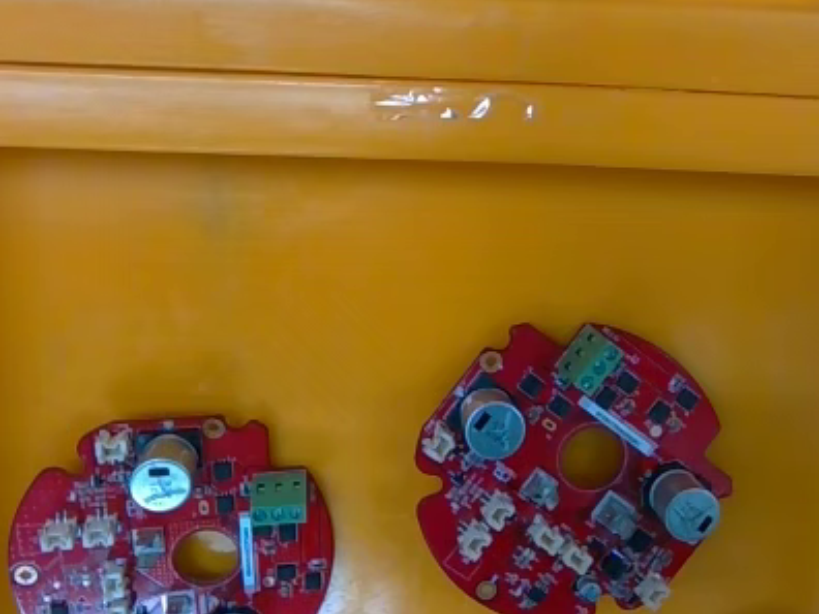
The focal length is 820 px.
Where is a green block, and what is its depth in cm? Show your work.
Position in the image: (274, 495)
Edge pixels: (251, 498), (307, 498)
Apparent size = 307 - 251 = 56 px
Actual size ≈ 1.6 cm
Distance = focal length · actual size / apparent size = 820 · 1.6 / 56 = 23.4 cm
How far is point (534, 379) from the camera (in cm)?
23.1
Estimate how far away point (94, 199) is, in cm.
22.0
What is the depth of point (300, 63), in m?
0.15
